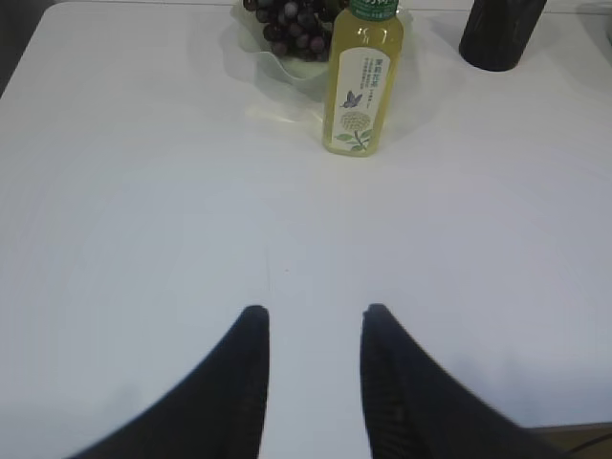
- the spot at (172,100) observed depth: 53.7 centimetres
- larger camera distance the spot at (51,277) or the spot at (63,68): the spot at (63,68)
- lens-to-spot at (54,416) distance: 32.3 centimetres
